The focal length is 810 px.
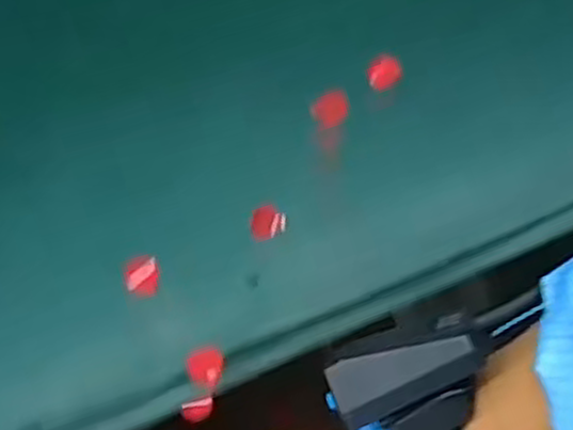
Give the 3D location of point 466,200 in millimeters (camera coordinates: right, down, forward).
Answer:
(88, -7, 384)

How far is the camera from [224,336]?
38.9 centimetres

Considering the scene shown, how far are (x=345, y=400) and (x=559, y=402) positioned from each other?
9.1 cm

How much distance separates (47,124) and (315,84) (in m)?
0.141

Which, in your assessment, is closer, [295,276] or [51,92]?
[295,276]

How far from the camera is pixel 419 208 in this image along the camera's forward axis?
1.276ft

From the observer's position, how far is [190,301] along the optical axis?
1.305ft

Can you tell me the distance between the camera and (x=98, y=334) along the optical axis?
40.4cm

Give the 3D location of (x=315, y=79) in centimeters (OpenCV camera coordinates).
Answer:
(1.6, -7.1, 42.6)

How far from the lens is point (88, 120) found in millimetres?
446

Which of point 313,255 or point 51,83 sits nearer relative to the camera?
point 313,255

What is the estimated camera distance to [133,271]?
401 mm

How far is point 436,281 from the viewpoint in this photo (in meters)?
0.374

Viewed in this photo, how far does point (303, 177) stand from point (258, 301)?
0.065 m

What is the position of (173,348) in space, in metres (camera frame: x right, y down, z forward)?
(-0.050, 0.062, 0.393)

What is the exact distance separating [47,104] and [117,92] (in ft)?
0.118

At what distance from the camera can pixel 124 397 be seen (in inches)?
15.36

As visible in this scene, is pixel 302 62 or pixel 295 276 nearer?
pixel 295 276

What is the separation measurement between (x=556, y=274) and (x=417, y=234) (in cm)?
8.6

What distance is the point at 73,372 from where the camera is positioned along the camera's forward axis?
0.401m
